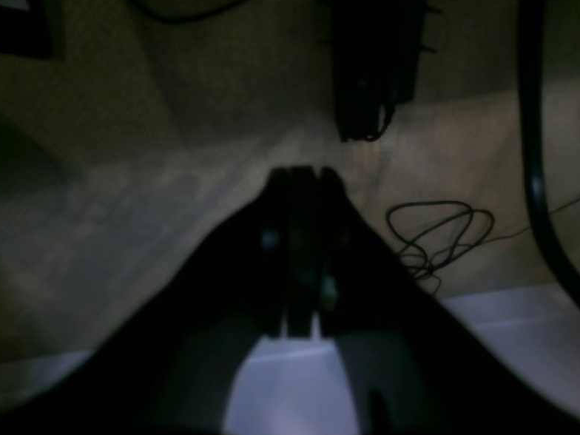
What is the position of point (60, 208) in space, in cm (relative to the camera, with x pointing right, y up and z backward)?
(-42.5, 1.6, -74.6)

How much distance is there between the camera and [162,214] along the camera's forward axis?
2.511ft

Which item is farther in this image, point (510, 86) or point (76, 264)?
point (76, 264)

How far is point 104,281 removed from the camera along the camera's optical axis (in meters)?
0.901

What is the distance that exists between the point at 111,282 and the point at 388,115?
0.694 m

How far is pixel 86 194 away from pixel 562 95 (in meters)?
0.830

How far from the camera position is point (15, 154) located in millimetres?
658

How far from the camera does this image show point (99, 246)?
0.821 m

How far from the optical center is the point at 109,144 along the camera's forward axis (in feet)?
2.141

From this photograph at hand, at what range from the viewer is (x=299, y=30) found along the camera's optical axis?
1.766ft

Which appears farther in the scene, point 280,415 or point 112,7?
point 280,415

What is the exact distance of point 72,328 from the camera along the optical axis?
103.8cm

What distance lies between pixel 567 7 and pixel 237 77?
1.549ft

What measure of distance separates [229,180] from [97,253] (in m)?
0.345

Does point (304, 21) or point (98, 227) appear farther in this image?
point (98, 227)

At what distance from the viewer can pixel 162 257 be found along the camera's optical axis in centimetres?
85.2

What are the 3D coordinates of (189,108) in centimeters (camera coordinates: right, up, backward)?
(-15.3, 16.6, -61.3)

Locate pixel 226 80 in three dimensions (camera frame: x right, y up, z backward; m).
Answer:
(-0.091, 0.198, -0.583)

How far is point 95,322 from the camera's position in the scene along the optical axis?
102.5cm

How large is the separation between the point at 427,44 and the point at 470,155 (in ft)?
0.781

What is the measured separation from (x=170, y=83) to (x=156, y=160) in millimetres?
144
